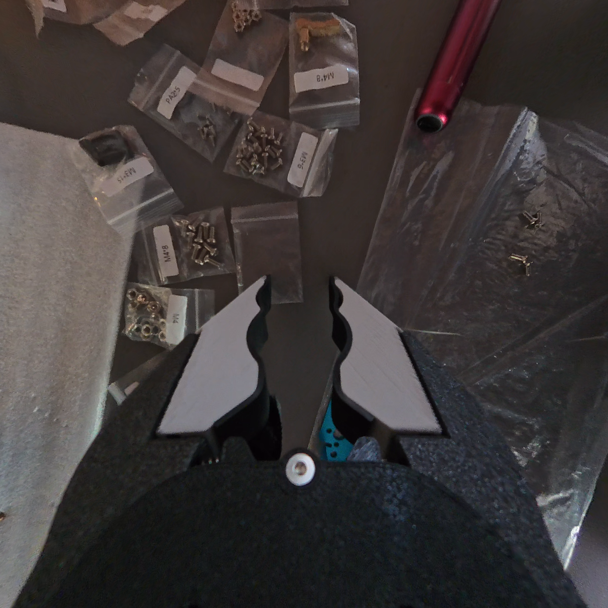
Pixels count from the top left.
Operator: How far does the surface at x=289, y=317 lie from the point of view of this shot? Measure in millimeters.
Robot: 158 millimeters, roughly.
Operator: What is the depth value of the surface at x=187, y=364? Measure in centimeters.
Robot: Its depth is about 8.0 centimeters.
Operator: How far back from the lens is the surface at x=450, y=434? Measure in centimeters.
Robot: It's about 6.2 centimeters away.
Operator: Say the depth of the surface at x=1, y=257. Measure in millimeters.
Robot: The camera is 155 millimeters from the surface at x=1, y=257.
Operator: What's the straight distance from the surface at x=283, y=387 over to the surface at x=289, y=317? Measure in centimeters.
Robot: That's roughly 4.4 centimeters.
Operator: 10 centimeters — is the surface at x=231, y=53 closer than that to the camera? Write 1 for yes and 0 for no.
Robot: 0
